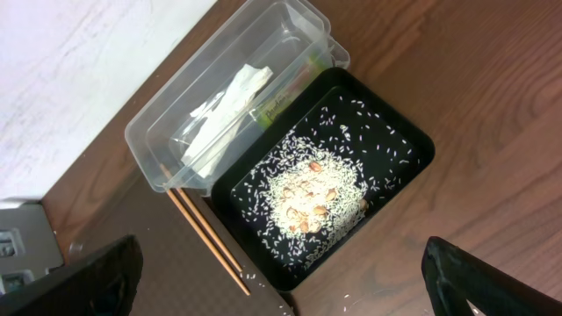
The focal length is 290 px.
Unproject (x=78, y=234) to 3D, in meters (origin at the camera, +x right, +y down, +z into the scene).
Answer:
(-0.397, 0.155, 0.560)

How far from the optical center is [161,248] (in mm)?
484

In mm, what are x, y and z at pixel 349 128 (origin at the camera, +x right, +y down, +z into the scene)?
(102, -40, 408)

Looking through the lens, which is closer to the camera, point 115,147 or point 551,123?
point 551,123

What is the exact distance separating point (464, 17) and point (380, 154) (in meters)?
0.22

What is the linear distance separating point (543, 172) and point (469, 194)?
0.08 m

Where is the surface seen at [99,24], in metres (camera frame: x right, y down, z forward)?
(-0.287, -0.213, 0.453)

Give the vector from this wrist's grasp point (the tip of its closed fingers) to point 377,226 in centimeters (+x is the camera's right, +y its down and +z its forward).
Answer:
(12.9, 5.7, 27.7)

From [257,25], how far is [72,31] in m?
0.29

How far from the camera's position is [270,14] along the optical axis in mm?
454

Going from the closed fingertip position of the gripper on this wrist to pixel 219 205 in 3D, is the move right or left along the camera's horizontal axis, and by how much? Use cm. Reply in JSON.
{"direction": "left", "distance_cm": 9.2}

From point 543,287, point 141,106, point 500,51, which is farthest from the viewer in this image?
point 141,106

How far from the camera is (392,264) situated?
1.171 ft

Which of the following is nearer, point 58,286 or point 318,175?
point 58,286

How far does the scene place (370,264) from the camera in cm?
36.6

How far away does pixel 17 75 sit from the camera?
0.43 metres

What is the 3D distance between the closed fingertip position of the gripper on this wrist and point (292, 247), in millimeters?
323

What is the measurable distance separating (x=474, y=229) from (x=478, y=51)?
0.23 m

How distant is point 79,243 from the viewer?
55.5cm

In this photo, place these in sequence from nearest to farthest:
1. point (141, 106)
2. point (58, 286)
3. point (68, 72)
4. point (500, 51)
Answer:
point (58, 286)
point (500, 51)
point (68, 72)
point (141, 106)

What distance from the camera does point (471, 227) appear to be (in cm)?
33.5

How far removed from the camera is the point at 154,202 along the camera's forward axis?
20.00 inches

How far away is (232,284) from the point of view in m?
0.43

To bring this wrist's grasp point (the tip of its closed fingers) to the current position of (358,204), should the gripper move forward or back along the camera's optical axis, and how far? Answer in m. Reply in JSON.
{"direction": "forward", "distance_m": 0.288}

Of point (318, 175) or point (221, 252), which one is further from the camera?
point (221, 252)

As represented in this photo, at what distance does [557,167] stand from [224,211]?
0.42 m

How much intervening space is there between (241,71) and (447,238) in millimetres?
379
